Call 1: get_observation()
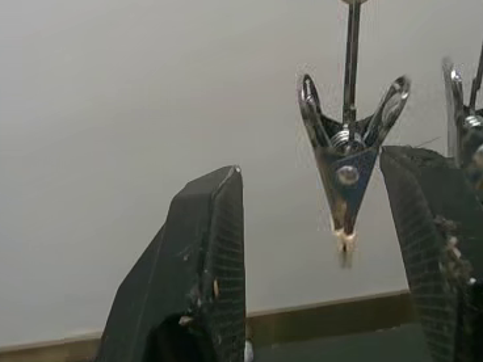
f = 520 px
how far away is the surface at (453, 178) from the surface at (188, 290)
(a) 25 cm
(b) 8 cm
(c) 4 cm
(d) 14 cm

c

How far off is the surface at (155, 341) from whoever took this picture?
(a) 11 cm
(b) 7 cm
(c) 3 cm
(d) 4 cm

b

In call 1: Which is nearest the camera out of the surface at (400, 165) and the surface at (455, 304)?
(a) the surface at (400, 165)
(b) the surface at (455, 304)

b

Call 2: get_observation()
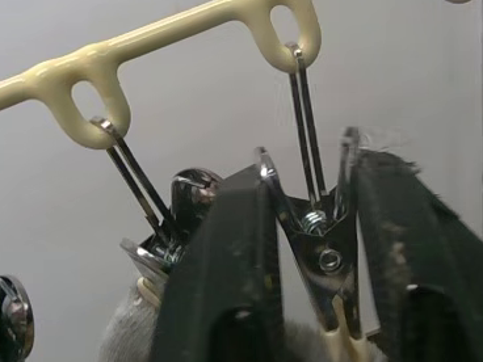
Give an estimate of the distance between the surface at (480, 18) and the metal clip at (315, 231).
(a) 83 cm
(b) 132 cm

a

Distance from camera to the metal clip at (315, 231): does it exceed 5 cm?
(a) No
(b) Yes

b

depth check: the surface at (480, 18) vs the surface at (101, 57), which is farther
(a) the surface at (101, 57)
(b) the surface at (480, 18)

b

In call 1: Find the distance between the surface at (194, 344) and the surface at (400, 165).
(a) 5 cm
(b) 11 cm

a

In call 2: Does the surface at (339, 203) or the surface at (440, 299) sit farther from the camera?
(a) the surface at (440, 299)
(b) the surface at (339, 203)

b

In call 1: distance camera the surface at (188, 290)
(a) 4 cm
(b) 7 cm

b

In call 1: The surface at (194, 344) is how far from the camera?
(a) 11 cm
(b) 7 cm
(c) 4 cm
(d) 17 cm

b

